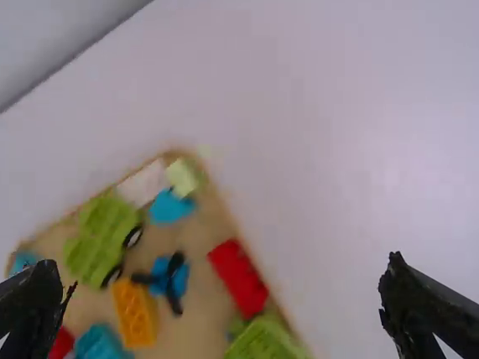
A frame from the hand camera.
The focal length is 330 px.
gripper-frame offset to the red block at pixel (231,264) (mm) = 12 right / 136 down / 149 forward
